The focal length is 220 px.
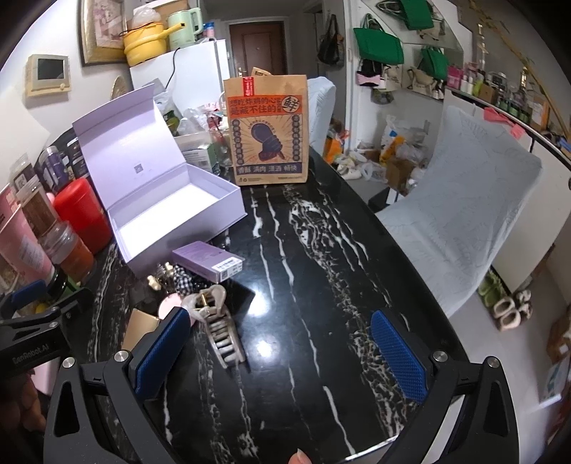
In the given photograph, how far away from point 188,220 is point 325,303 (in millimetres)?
228

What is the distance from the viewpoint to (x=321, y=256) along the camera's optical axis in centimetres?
31.7

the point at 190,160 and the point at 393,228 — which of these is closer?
the point at 190,160

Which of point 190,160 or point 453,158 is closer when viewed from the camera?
point 190,160

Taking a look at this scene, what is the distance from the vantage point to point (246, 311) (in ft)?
0.86

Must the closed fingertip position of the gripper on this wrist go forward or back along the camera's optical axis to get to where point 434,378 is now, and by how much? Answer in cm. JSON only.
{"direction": "back", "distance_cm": 7.7}

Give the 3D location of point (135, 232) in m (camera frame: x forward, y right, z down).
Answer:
(0.385, -0.303, -0.024)

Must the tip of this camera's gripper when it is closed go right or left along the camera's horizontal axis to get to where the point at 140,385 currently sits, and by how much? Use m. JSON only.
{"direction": "left", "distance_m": 0.051}

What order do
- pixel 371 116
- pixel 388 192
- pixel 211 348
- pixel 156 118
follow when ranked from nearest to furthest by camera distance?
pixel 211 348
pixel 156 118
pixel 388 192
pixel 371 116

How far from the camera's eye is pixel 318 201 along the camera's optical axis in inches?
16.18

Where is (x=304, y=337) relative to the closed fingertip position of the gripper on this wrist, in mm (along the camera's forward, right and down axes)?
(105, 25, 70)

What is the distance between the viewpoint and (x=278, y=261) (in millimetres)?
316

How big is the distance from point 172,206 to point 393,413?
0.52 m

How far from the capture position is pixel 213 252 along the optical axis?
0.893ft

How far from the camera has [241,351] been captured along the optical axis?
20.7 centimetres

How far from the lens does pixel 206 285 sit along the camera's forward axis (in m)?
0.25

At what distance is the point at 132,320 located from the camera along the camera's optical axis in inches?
7.76

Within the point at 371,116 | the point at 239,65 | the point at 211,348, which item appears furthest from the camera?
the point at 239,65

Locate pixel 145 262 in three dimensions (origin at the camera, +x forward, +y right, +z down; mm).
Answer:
(277, -199, 27)

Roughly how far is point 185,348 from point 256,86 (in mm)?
424

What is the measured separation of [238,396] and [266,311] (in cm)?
11.0

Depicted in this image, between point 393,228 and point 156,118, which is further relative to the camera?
point 393,228

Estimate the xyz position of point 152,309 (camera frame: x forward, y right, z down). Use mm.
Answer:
(265, -184, 94)

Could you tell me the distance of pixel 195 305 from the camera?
21.8cm

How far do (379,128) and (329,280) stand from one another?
7.242ft

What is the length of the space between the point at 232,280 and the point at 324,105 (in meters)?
0.59

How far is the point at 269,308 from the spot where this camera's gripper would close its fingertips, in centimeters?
14.2
